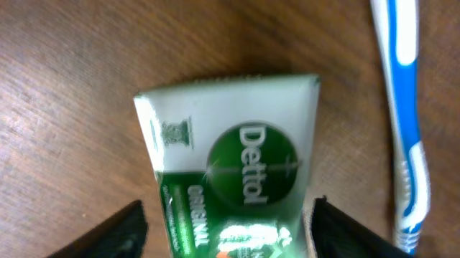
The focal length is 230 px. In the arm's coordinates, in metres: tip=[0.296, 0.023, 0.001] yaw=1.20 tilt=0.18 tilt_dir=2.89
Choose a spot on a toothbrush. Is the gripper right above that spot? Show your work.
Toothbrush: pixel (395, 13)
Where the gripper would land: (228, 211)
Gap right in the picture ≈ 0.053 m
Gap up in the picture ≈ 0.075 m
Picture right, in the arm's axes = (cos(yaw), sin(yaw)) = (cos(1.20), sin(1.20)) = (0.362, 0.932)
Picture up, in the arm's axes = (-sin(yaw), cos(yaw)) = (-0.932, 0.362)
Move = gap right × picture right + gap up × picture up = 0.053 × (0.362, 0.932) + 0.075 × (-0.932, 0.362) = (-0.051, 0.077) m
Target = tip + move = (0.296, 0.023) + (-0.051, 0.077) = (0.245, 0.100) m
Length of the move = √((-0.051)² + 0.077²) = 0.092 m
Lined up (within 0.02 m)? 0.092 ≥ 0.02, so no
